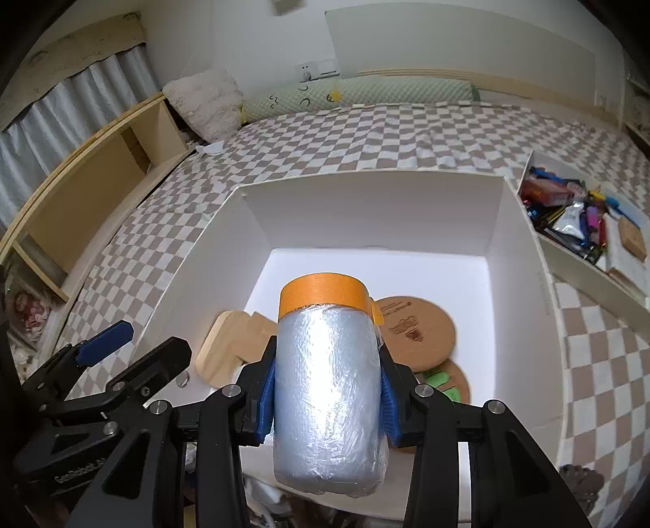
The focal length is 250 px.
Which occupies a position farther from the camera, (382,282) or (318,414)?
(382,282)

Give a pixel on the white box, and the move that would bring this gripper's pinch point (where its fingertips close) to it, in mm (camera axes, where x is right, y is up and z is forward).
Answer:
[365,202], offset (40, 119, 130)

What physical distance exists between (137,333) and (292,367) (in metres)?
0.395

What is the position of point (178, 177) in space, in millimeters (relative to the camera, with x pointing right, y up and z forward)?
(-482, 330, 658)

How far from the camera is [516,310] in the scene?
0.529ft

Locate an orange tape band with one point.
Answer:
(323,292)

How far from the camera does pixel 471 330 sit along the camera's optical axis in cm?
22.0

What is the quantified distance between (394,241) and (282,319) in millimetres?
224

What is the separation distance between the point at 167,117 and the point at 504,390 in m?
1.113

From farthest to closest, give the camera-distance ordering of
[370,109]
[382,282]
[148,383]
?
[370,109], [382,282], [148,383]

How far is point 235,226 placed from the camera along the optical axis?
288 millimetres

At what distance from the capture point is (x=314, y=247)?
0.341 meters

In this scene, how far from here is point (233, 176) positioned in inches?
21.65

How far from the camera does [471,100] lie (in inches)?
23.02

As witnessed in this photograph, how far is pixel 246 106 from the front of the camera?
2.606 feet

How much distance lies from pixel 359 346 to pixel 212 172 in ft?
2.238

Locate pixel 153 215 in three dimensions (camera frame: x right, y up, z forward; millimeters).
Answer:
(-473, 173, 547)

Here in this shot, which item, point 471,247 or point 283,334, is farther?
point 471,247

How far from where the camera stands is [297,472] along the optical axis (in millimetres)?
62
